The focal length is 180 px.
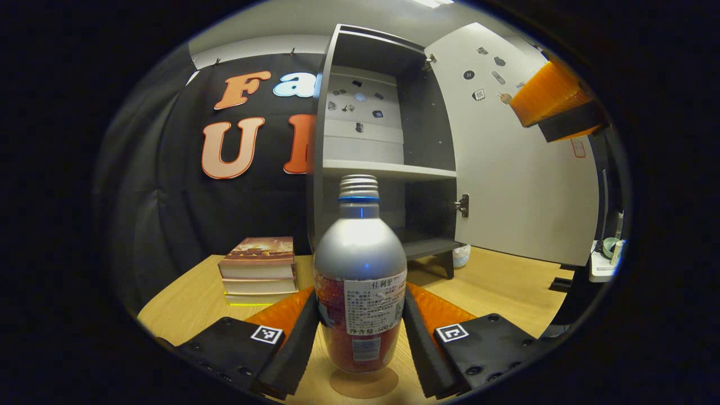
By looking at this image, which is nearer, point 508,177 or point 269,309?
point 269,309

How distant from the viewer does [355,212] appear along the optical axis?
10.6 centimetres

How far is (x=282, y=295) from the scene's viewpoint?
324 mm

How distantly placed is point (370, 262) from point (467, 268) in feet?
1.828

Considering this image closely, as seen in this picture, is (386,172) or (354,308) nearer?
(354,308)

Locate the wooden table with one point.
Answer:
[495, 281]

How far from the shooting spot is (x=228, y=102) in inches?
22.04

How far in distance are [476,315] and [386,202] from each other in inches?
19.39

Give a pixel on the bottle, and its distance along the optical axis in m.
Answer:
(360, 281), 0.089 m

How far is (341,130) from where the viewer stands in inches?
22.76

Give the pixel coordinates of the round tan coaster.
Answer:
[364, 382]

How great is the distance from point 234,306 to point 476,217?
603 mm

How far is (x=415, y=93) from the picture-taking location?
54.5 centimetres

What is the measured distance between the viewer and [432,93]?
45.8 centimetres

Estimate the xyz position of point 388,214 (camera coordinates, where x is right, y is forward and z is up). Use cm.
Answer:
(11.1, 63.6, -3.4)

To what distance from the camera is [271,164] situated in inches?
25.77

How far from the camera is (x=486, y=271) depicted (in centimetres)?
42.4

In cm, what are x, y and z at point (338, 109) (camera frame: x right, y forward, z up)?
(-7.4, 58.1, 40.8)

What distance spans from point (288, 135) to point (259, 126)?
5.94 inches

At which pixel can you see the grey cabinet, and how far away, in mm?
(388, 140), 637 mm

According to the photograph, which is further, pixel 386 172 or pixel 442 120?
pixel 442 120
